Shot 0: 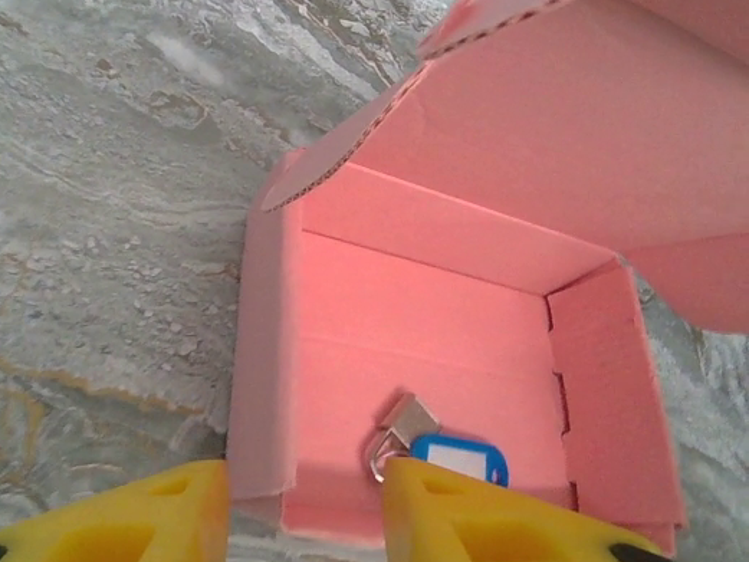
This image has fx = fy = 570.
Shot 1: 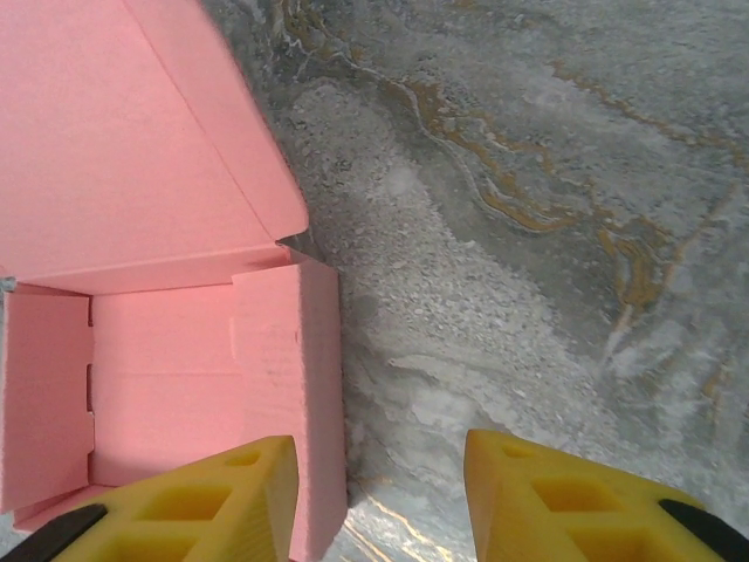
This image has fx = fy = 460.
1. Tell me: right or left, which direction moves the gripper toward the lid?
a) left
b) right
a)
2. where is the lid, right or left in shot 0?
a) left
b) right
b)
